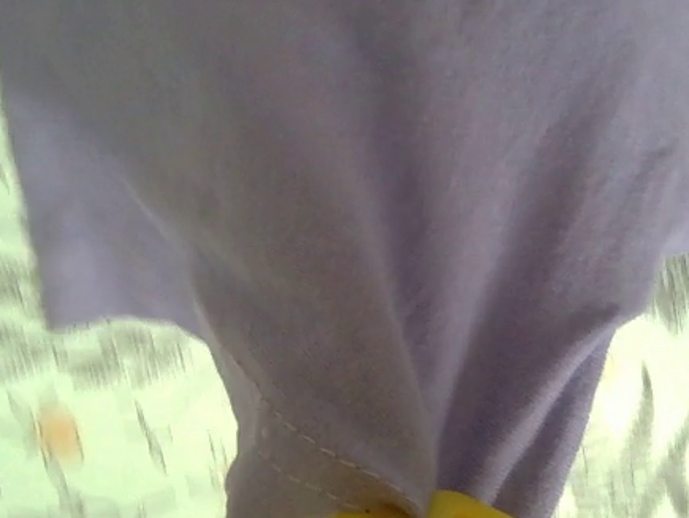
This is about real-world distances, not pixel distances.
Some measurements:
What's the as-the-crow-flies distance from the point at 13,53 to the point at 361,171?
9.2 centimeters
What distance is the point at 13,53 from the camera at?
16.5 centimeters
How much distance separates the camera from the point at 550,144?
16.9 centimeters
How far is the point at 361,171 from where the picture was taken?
16.1 centimeters
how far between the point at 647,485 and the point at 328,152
16.8 centimeters
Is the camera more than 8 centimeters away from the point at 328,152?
Yep
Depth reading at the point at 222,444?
19.6 centimeters
